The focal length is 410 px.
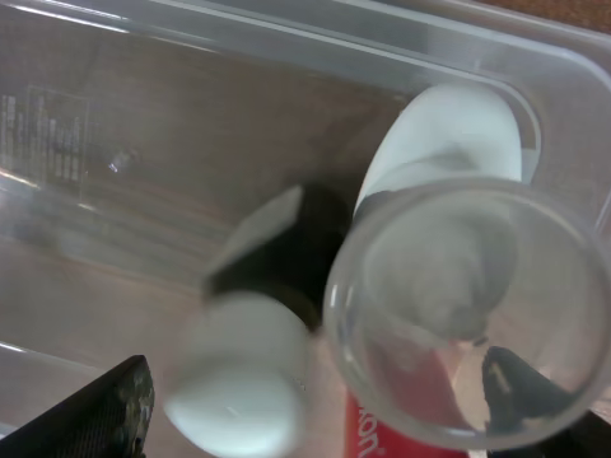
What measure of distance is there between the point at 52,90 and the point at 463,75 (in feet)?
0.603

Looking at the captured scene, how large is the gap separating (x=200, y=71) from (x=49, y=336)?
0.167 metres

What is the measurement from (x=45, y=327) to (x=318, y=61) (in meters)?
0.201

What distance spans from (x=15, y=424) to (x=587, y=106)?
34.3cm

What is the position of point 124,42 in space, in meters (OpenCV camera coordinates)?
(-0.080, -0.083, 0.180)

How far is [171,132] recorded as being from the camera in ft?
0.617

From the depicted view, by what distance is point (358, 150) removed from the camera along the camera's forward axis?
18.1 centimetres

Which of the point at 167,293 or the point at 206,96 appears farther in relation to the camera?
the point at 167,293

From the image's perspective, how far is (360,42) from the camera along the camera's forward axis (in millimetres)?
170

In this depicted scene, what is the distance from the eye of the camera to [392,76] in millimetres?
172

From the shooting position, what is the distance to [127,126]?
19.0 centimetres

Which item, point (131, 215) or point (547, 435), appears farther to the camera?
point (131, 215)

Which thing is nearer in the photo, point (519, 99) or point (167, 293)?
point (519, 99)

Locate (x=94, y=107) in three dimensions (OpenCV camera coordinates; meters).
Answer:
(-0.097, -0.056, 0.189)

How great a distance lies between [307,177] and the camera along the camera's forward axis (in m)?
0.187

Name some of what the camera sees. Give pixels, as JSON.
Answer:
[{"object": "red label", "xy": [376, 431]}, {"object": "clear-capped bottle", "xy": [472, 305]}, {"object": "blurred white cap", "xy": [237, 381]}]

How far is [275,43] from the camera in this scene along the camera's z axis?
0.174 m

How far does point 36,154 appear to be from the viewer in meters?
0.198
